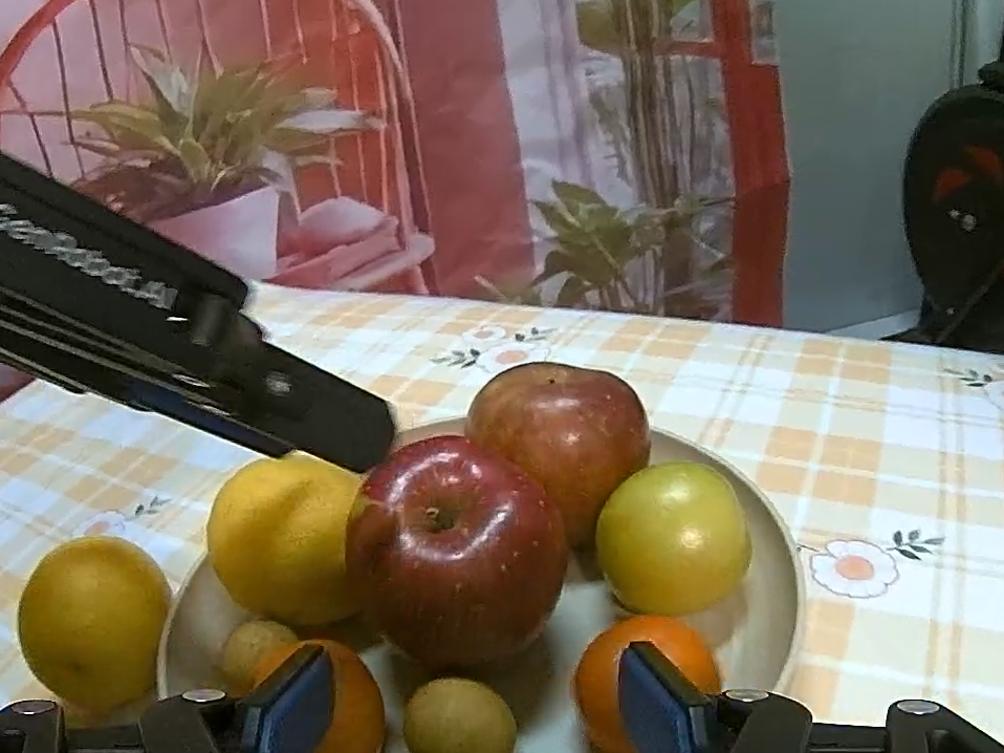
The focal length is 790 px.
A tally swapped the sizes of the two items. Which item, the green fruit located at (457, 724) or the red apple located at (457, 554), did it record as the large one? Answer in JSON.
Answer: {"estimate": "the green fruit"}
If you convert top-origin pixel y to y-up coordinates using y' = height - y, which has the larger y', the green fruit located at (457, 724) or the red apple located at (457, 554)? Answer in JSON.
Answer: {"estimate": "the red apple"}
